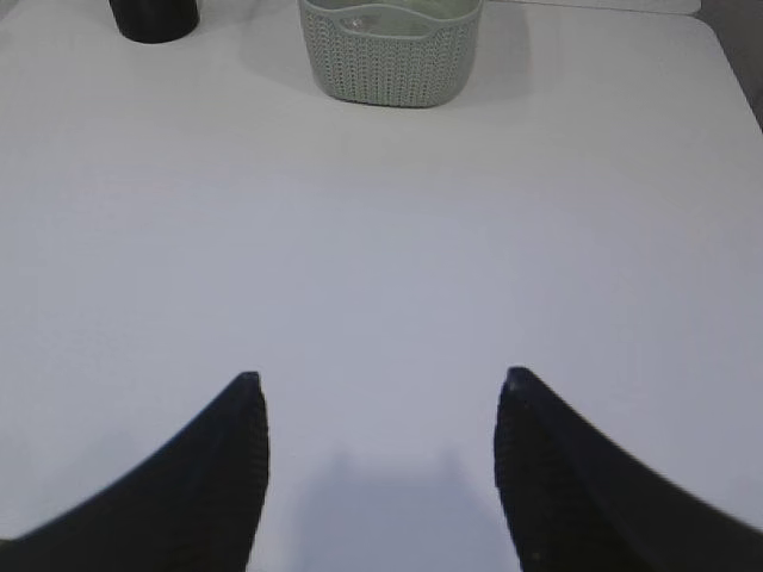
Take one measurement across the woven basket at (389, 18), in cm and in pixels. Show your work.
Actual span ~ 14.2 cm
Opposite edges: (308, 54), (475, 54)
Apparent span = 475 - 308 = 167 px
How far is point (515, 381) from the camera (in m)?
0.11
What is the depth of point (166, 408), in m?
0.35
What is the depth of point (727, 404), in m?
0.36
